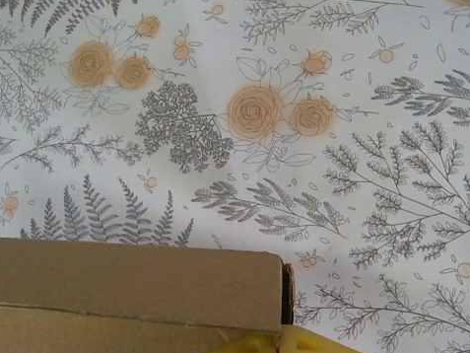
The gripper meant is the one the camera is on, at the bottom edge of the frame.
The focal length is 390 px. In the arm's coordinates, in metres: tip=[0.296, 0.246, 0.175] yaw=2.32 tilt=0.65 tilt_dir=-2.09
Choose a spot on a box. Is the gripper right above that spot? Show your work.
Box: pixel (64, 324)
Going straight down, the gripper lands at: (329, 300)
Error right in the picture ≈ -0.053 m
Error up in the picture ≈ 0.006 m, after correcting for the viewing angle (in raw pixels, the point is below the landing spot)
Picture right, in the arm's axes = (cos(yaw), sin(yaw)) = (cos(2.32), sin(2.32)) = (-0.681, 0.732)
Picture up, in the arm's axes = (-sin(yaw), cos(yaw)) = (-0.732, -0.681)
Move = error right · picture right + error up · picture up = -0.053 · (-0.681, 0.732) + 0.006 · (-0.732, -0.681) = (0.032, -0.043) m
Goal = tip + move = (0.296, 0.246) + (0.032, -0.043) = (0.328, 0.203) m
Distance to move = √(0.032² + (-0.043)²) = 0.054 m
Lined up (within 0.02 m)? 0.054 ≥ 0.02, so no
